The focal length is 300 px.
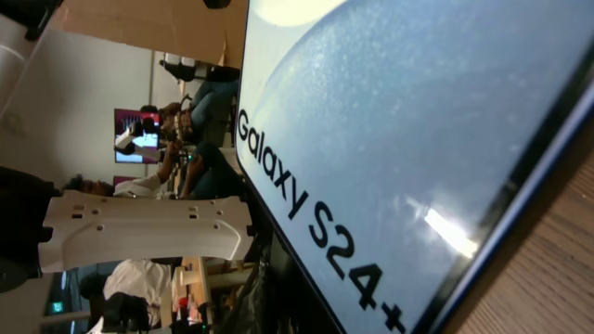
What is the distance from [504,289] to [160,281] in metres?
2.08

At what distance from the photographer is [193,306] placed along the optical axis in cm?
155.9

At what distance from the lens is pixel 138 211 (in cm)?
30.4

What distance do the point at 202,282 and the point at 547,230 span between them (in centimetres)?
152.2

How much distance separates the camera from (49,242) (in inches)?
10.09

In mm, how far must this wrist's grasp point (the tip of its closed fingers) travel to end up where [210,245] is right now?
264

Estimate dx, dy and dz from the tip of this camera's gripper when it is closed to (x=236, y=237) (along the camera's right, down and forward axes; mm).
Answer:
(-66, 47, 248)

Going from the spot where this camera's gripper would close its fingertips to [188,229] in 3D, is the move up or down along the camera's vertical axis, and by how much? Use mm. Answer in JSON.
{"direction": "down", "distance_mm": 33}

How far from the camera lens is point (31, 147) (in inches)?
121.34

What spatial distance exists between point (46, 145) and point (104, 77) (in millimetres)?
929

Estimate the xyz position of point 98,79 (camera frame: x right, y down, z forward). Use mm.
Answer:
(-2170, -959, 3315)

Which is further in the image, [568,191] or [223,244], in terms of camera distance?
[223,244]

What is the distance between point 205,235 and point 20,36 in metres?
0.23

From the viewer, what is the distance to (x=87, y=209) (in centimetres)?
28.6

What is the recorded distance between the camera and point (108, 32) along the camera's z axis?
0.70 meters

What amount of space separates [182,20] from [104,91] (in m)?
3.22

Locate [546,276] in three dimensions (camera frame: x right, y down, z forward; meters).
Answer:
(0.197, 0.087, 0.233)

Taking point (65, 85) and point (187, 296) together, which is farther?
point (65, 85)

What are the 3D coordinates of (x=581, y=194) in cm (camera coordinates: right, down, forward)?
(20.9, 2.1, 21.7)

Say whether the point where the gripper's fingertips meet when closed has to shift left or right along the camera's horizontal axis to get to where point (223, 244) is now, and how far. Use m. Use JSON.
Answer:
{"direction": "left", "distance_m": 0.080}

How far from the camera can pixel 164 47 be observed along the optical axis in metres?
0.76

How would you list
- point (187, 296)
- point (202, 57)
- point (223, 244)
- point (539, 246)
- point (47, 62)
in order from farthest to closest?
1. point (47, 62)
2. point (187, 296)
3. point (202, 57)
4. point (223, 244)
5. point (539, 246)

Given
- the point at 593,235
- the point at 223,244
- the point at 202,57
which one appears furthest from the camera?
the point at 202,57

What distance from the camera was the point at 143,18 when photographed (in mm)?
706

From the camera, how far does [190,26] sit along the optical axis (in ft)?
2.47

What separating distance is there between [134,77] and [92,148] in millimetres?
930

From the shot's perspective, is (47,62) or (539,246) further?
(47,62)
